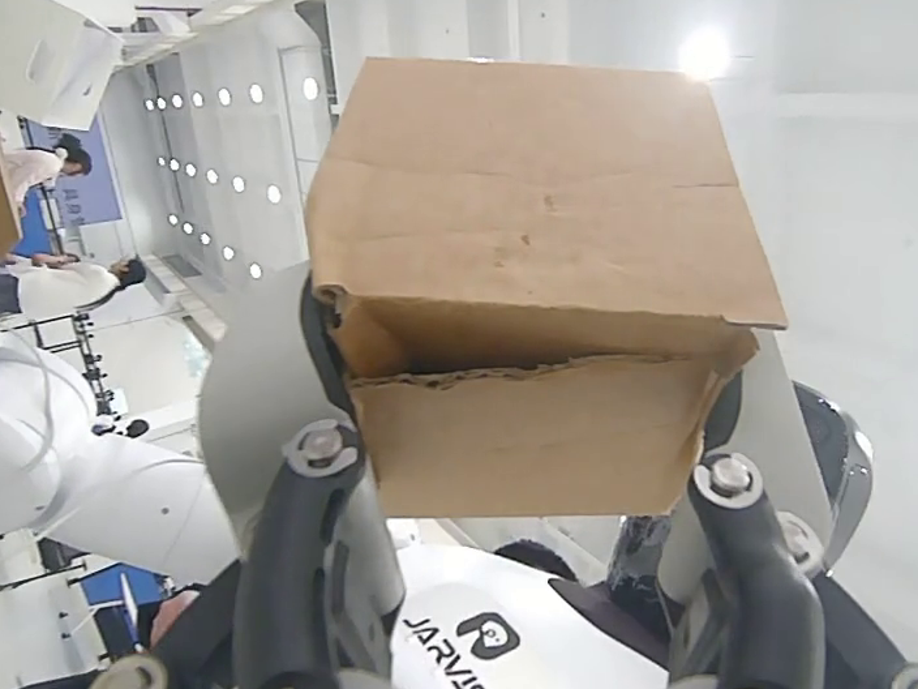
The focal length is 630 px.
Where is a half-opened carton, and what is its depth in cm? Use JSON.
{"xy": [539, 266], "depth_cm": 10.2}
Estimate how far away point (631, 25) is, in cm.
639.4
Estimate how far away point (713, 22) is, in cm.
568.6
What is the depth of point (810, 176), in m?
5.309
